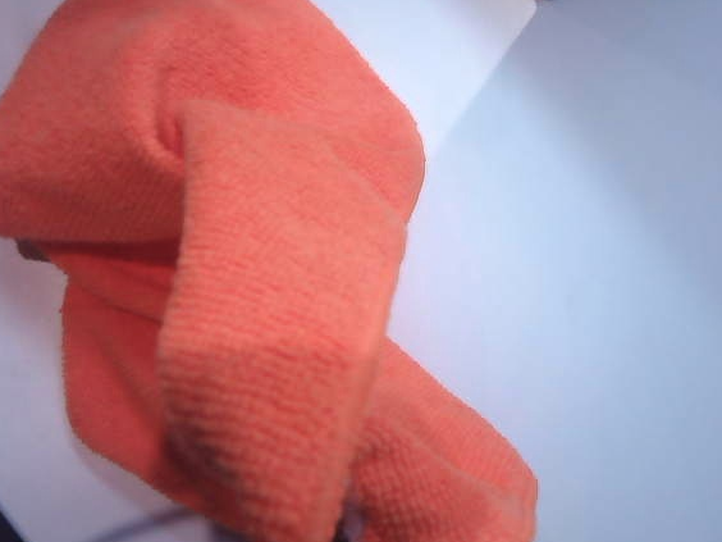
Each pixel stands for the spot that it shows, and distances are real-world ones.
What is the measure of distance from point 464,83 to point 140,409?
0.19 metres

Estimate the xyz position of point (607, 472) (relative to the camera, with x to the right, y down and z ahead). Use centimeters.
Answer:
(10.4, 8.5, 24.5)

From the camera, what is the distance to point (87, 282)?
8.05 inches

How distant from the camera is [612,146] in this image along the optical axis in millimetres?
281

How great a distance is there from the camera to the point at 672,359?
0.26 metres

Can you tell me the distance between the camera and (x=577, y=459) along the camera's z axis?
0.797 ft

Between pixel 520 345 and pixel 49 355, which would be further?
pixel 520 345

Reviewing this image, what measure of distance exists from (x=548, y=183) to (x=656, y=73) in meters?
0.09

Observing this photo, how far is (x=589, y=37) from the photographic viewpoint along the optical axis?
291 millimetres

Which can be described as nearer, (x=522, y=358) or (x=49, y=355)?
(x=49, y=355)

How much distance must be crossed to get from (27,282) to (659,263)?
26.6 cm

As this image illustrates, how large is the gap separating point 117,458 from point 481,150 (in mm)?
191

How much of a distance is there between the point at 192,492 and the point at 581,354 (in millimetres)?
167

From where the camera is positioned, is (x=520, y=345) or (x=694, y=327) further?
(x=694, y=327)

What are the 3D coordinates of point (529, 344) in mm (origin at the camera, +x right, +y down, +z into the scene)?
(72, 31, 248)

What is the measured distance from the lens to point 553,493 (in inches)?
9.33

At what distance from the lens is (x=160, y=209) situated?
0.17m

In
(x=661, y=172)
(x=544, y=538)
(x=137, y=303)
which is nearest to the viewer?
(x=137, y=303)

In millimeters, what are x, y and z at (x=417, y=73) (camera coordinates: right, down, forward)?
(26, -89, 262)

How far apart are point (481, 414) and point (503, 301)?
4.9 centimetres

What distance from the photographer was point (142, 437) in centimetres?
19.4

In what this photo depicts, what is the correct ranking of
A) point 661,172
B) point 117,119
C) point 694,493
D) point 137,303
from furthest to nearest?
point 661,172, point 694,493, point 137,303, point 117,119

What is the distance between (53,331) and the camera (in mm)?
204
